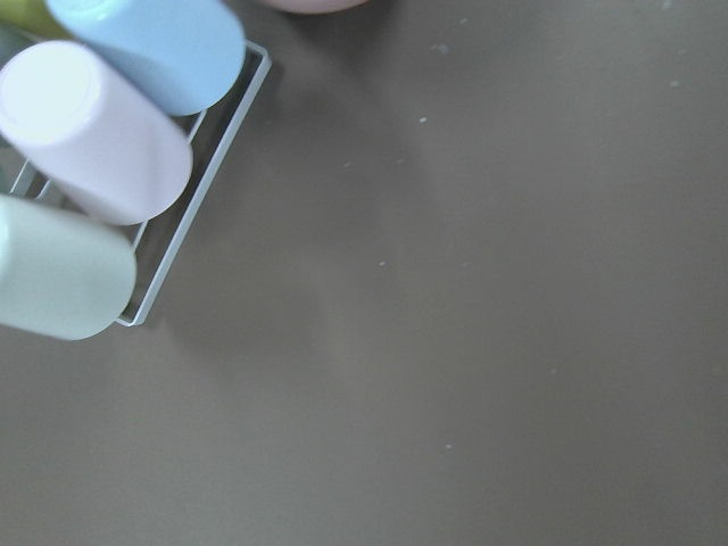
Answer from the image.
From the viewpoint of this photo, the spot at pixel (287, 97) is 39.7 centimeters away.
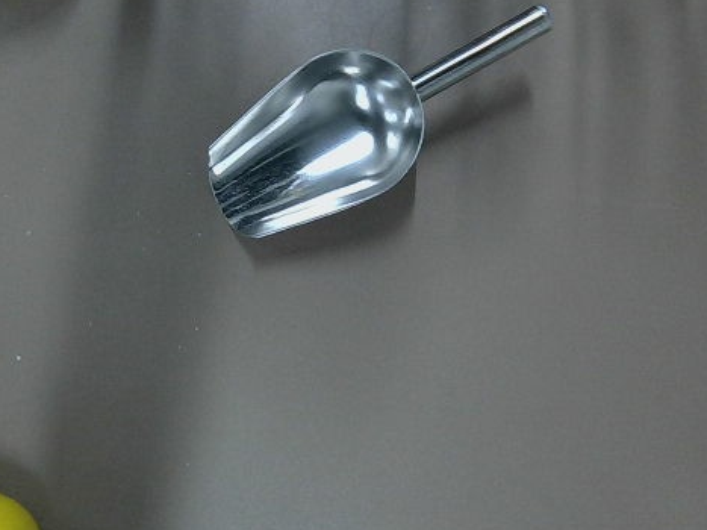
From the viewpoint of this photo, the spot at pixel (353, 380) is 46.1 centimeters away.
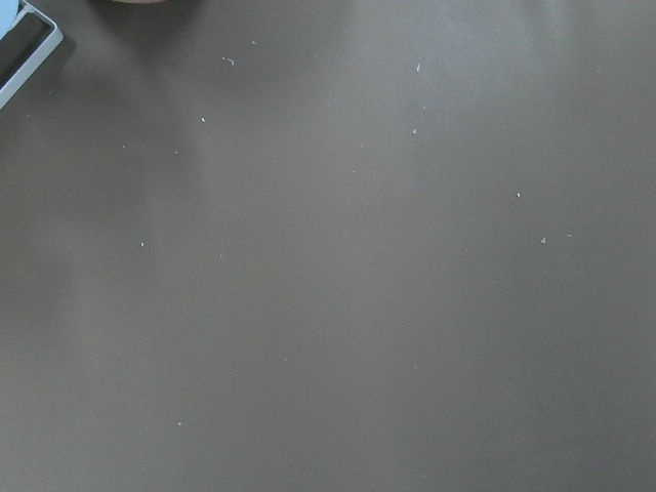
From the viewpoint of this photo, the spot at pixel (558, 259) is 44.5 centimeters away.
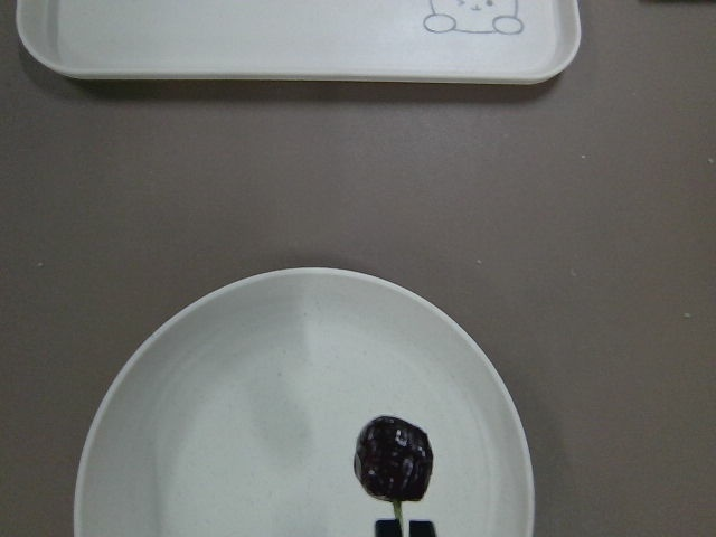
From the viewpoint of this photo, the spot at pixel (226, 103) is 28.4 centimeters away.
